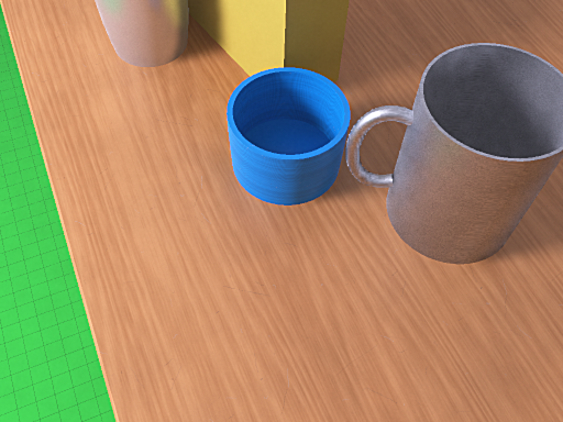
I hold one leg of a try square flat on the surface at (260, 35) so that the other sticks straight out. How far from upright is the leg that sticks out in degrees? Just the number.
90
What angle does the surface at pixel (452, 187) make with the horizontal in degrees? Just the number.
90
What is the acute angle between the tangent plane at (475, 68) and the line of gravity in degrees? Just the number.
0
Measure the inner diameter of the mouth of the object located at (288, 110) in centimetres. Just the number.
8.3
